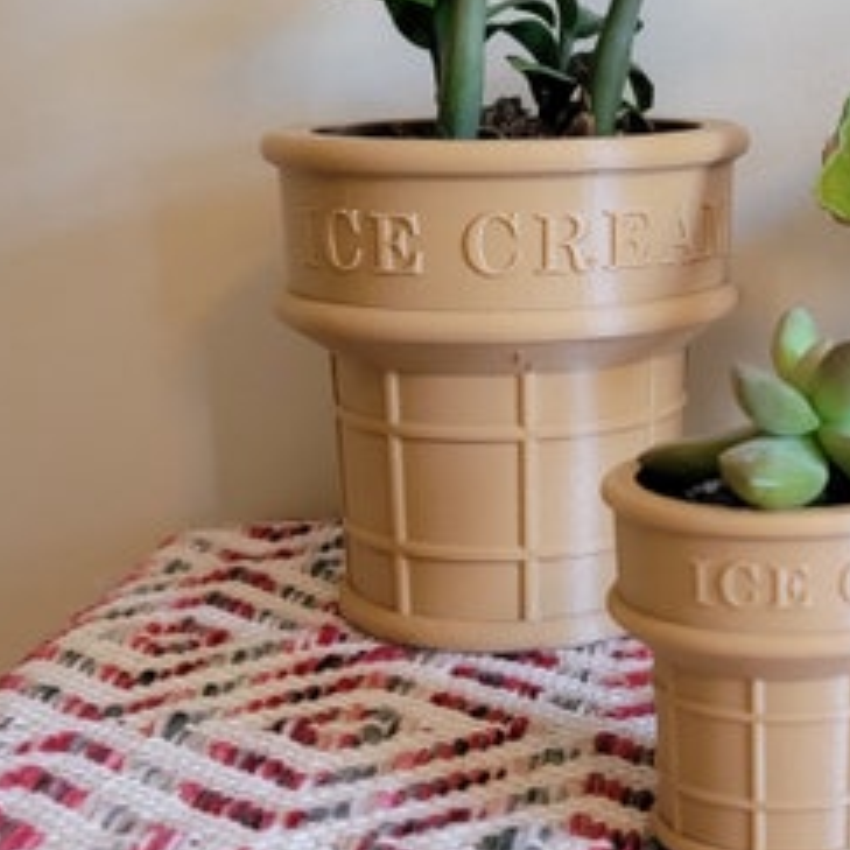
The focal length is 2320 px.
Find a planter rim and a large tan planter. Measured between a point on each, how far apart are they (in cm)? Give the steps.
Planter rim: pixel (494, 148), depth: about 51.6 cm
Large tan planter: pixel (494, 355), depth: about 52.8 cm
Difference in the image plane: about 4.7 cm
Depth difference = 52.8 - 51.6 = 1.2 cm
Distance = sqrt(difference in the image plane^2 + depth difference^2) = sqrt(4.7^2 + 1.2^2) = 4.9 cm
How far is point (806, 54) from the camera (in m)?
0.653
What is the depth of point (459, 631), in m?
0.538
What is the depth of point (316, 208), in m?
0.533
